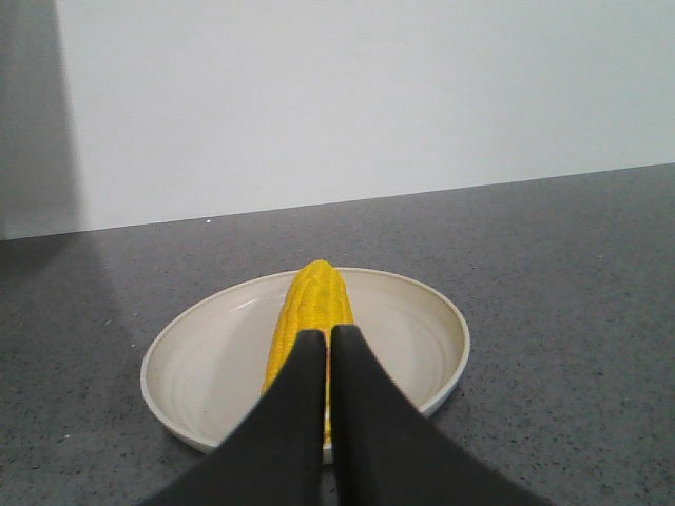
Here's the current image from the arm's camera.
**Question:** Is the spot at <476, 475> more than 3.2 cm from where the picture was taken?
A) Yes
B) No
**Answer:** A

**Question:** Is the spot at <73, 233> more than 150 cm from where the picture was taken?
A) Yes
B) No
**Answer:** B

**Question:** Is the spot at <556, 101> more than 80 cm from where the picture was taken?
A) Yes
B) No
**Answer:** B

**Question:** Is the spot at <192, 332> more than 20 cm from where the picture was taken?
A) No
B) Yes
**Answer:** B

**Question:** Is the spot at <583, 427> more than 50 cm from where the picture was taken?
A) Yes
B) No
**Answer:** B

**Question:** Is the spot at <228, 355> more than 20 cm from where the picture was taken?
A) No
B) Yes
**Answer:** B

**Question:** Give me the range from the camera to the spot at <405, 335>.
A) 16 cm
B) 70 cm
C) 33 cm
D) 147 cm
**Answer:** C

